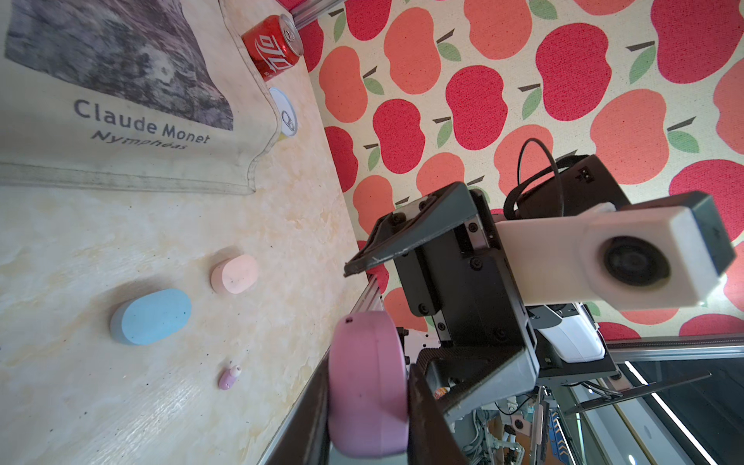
How far is the can seen at (273, 43) away from the tote bag seen at (120, 169)?
(a) 461 mm
(b) 261 mm

b

Which is the more distant of the tabletop seen at (81, 402) and the can seen at (273, 43)?
(a) the can
(b) the tabletop

a

How wide is the can seen at (273, 43), so I know how far to open the claw?
(a) 81 mm
(b) 154 mm
(c) 292 mm
(d) 553 mm

a

